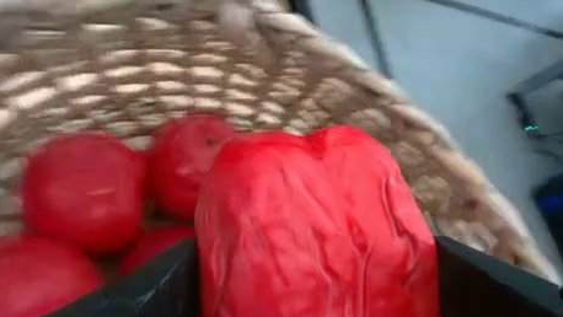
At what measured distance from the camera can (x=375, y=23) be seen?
6.622 feet

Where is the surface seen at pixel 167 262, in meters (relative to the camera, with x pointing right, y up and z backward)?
(-0.025, -0.023, -0.085)

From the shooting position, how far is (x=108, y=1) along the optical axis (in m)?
0.13

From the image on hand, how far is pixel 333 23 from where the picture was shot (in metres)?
1.89

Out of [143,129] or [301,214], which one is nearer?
[301,214]

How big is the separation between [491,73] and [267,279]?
103.03 inches

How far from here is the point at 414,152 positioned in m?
0.16

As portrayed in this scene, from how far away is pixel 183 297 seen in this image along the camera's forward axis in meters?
0.09

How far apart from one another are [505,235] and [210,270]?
0.11 m

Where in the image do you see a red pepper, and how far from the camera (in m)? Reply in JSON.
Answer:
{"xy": [312, 256], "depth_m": 0.089}

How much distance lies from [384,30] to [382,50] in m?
0.14

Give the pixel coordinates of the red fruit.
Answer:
[82,188]

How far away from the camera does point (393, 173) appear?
106mm

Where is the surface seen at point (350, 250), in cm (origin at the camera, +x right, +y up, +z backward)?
(1.6, -2.1, -9.1)

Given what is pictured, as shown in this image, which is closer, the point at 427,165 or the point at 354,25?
the point at 427,165

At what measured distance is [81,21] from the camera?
13.9 centimetres

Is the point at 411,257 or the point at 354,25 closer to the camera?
the point at 411,257

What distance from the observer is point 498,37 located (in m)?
2.56
